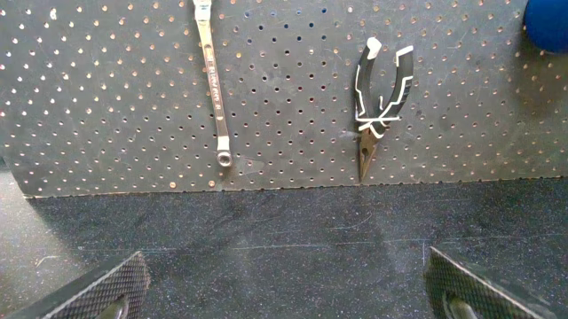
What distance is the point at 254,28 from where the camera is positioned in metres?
0.292

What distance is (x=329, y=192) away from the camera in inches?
14.43

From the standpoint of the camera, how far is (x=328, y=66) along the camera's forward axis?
309mm

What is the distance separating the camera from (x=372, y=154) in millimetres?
342

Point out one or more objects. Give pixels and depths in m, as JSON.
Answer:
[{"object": "wrench", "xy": [214, 81], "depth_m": 0.305}]

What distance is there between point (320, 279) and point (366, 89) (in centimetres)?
20.2

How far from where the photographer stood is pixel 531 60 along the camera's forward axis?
0.992 feet

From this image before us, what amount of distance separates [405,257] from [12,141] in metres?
0.470

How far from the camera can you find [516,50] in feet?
0.978

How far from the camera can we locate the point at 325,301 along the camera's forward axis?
24.1 centimetres

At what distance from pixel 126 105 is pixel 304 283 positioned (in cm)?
27.4

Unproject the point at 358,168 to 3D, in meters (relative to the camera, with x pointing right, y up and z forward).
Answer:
(0.101, -0.011, 0.364)

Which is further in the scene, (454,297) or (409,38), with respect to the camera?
(409,38)

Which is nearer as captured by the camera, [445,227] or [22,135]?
[445,227]

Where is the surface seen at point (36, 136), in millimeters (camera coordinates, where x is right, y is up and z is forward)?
(-296, 29, 349)

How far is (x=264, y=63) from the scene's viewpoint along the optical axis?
30.7cm

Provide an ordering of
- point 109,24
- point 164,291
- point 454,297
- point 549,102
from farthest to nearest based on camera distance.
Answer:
point 549,102
point 109,24
point 164,291
point 454,297

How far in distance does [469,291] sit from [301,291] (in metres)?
0.200
